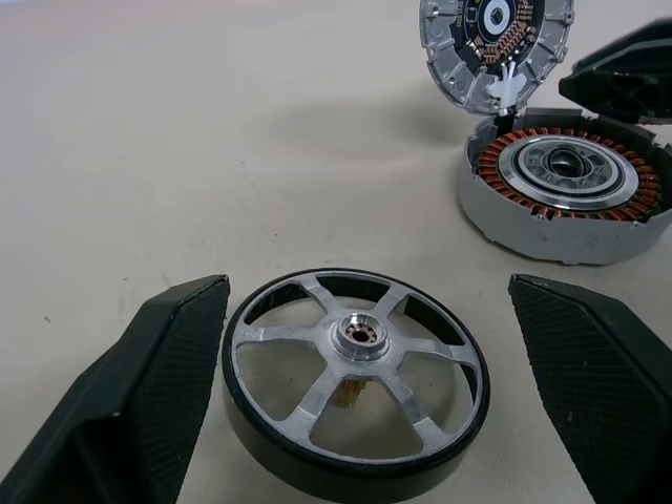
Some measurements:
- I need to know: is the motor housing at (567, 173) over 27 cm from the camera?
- No.
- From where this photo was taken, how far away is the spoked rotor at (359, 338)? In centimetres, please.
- I'd say 12.6 cm.
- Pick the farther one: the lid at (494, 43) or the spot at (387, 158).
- The spot at (387, 158) is more distant.
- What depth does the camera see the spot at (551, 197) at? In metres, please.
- The depth is 0.177 m.
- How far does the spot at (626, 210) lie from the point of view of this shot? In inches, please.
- Looks like 6.8 in.
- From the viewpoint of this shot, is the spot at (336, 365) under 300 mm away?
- Yes.
